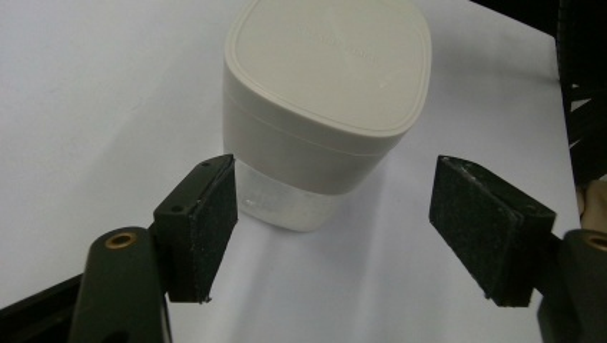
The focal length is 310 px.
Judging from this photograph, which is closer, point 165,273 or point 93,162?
point 165,273

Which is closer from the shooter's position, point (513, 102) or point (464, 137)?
point (464, 137)

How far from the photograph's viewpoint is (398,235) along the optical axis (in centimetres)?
21.3

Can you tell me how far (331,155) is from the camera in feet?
0.377

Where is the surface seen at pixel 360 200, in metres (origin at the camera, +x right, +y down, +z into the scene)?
(0.039, 0.020, 0.218)

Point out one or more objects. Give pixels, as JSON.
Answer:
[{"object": "container", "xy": [325, 107]}]

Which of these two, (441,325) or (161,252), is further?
(441,325)

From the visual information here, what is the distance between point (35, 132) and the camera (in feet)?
0.630

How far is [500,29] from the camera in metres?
0.354

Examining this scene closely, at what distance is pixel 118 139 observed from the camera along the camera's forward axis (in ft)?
0.661

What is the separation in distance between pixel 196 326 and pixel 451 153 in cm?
22.3

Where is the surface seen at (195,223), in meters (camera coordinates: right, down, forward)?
(-0.025, 0.012, 0.071)

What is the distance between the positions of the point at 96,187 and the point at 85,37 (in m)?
0.126

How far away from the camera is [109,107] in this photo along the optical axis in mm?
210

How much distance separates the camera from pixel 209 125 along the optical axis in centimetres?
22.0

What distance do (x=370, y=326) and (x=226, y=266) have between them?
91 millimetres

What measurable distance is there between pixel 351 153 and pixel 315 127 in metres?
0.020

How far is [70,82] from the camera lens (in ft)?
0.697
